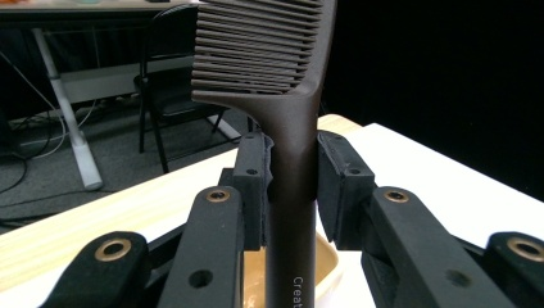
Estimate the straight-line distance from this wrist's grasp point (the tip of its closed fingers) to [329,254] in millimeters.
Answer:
88

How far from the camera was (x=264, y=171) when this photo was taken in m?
0.09

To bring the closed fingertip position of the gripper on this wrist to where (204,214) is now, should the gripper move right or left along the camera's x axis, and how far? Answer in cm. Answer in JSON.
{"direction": "left", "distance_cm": 2.6}

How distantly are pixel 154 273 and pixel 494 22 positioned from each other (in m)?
1.12

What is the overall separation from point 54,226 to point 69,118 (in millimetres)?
1213

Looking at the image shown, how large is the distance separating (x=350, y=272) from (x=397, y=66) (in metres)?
1.07

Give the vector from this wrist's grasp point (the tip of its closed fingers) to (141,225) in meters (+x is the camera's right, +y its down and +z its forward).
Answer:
(-0.165, 0.079, 0.218)

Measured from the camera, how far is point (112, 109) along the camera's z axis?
5.738 feet

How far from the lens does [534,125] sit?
0.81 meters

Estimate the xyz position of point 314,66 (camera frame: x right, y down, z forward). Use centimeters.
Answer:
(1.6, -3.2, 10.3)

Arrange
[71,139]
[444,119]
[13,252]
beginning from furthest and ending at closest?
[71,139]
[444,119]
[13,252]

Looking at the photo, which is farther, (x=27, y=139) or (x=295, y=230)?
(x=27, y=139)

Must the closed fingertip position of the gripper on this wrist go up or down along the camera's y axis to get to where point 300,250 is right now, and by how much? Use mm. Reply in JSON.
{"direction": "down", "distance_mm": 29}

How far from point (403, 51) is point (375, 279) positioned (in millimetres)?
1219

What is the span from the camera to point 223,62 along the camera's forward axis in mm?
101

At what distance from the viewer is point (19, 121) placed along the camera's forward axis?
4.686ft

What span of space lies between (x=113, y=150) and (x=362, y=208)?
62.61 inches

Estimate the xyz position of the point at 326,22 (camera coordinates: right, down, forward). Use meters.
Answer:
(0.021, -0.049, 0.103)

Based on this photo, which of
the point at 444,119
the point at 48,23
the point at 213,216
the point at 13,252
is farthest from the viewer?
the point at 444,119

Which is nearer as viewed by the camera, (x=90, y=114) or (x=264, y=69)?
(x=264, y=69)

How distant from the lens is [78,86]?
1280mm

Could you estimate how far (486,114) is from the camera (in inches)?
35.53

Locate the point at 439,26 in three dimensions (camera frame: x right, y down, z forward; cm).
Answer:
(58.9, -44.4, 96.2)

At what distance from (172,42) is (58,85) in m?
0.67

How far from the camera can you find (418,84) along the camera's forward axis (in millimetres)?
1076

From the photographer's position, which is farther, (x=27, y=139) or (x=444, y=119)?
(x=27, y=139)

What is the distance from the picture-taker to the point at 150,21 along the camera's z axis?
0.79 metres
